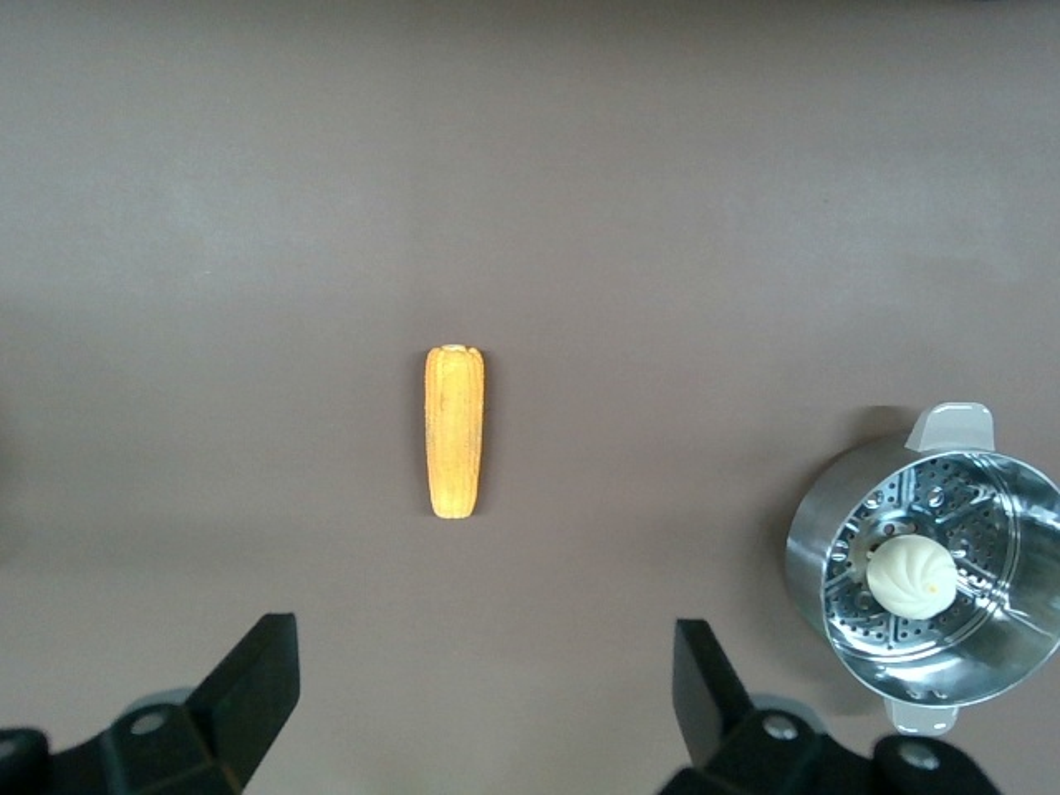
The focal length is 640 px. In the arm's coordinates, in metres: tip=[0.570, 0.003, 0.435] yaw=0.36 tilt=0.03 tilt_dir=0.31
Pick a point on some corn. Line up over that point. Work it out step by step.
Corn: at (456, 431)
Where the gripper would land: (506, 409)
Error right in the picture: about -0.042 m
Error up in the picture: about -0.013 m
Picture right, in the arm's axes = (cos(yaw), sin(yaw)) = (cos(0.36), sin(0.36)) = (0.936, 0.352)
Picture up, in the arm's axes = (-sin(yaw), cos(yaw)) = (-0.352, 0.936)
Move = error right * picture right + error up * picture up = -0.042 * (0.936, 0.352) + (-0.013) * (-0.352, 0.936) = (-0.035, -0.027) m
Target = tip + move = (0.570, 0.003) + (-0.035, -0.027) = (0.535, -0.024) m
Distance to move = sqrt((-0.035)^2 + (-0.027)^2) = 0.044 m
Lined up before moving (within 0.02 m)? 0.044 >= 0.02, so no
